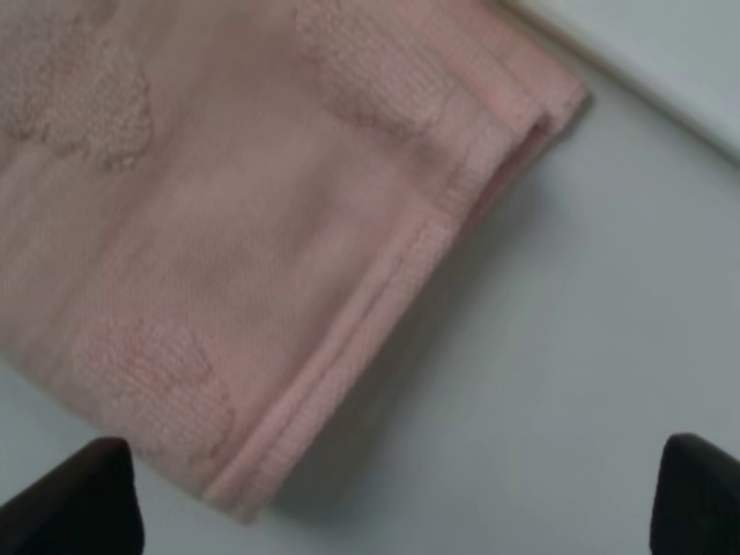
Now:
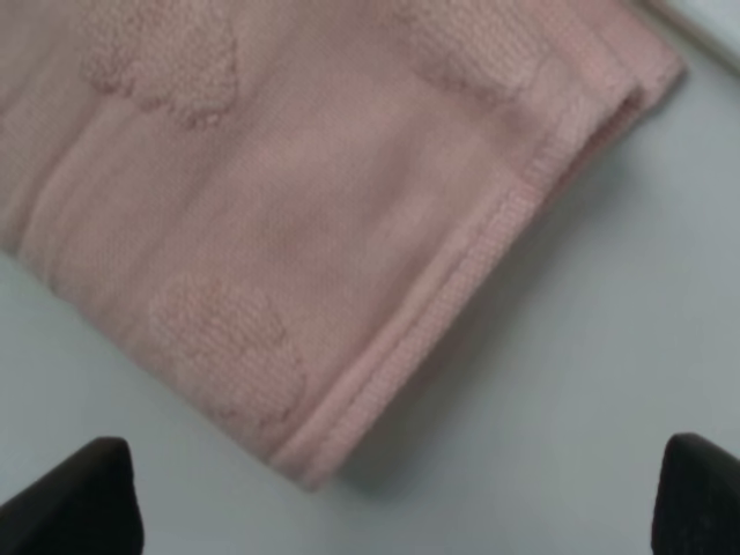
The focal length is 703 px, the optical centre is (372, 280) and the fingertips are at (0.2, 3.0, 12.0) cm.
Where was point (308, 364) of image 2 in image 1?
[235, 399]
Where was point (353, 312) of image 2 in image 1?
[278, 345]
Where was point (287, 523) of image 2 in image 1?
out of view
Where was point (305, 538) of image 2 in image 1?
out of view
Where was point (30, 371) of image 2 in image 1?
out of view
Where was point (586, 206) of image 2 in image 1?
[506, 230]
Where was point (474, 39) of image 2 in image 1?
[382, 78]
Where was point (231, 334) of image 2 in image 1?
[156, 373]
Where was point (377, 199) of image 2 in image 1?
[297, 233]
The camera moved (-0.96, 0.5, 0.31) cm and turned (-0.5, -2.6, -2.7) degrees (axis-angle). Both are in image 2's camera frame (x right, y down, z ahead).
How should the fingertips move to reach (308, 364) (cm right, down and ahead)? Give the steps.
In image 1: (235, 399)
Lens distortion: small
With the camera's turn undone = (235, 399) rotated by (0.5, 2.6, 2.7) degrees = (263, 386)
Disparity in x = 263 - 308 = -45 px
Pixels from centre = 263 - 372 = -109 px
Depth = (focal length × move right - pixels from centre × move ahead) / disparity = (703 × (-0.96) - (-109) × 0.31) / (-45) = (-674.88 - (-33.79)) / (-45) = -641.09 / (-45) = 14.2 cm
Right of the camera = (x - centre x) × depth / focal length = (308 - 372) × 14.2 / 703 = -1.3 cm
Down from the camera = (y - centre y) × depth / focal length = (364 - 280) × 14.2 / 703 = 1.7 cm
From the fingertips = (right, down, depth) - fingertips = (-1.3, 1.7, 14.2) - (0.2, 3.0, 12.0) = (-1.5, -1.3, 2.2) cm
Would the fingertips close on that exact spot? no
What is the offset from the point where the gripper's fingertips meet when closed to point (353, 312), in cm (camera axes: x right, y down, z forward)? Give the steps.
In image 1: (278, 345)
Lens distortion: small
With the camera's turn undone = (278, 345) rotated by (0.5, 2.6, 2.7) degrees = (308, 335)
Disparity in x = 308 - 353 = -45 px
Pixels from centre = 308 - 372 = -64 px
Depth = (focal length × move right - pixels from centre × move ahead) / disparity = (703 × (-0.96) - (-64) × 0.31) / (-45) = (-674.88 - (-19.84)) / (-45) = -655.04 / (-45) = 14.6 cm
Right of the camera = (x - centre x) × depth / focal length = (353 - 372) × 14.6 / 703 = -0.4 cm
Down from the camera = (y - centre y) × depth / focal length = (312 - 280) × 14.6 / 703 = 0.7 cm
From the fingertips = (right, down, depth) - fingertips = (-0.4, 0.7, 14.6) - (0.2, 3.0, 12.0) = (-0.6, -2.3, 2.6) cm
Would the fingertips close on that exact spot? no
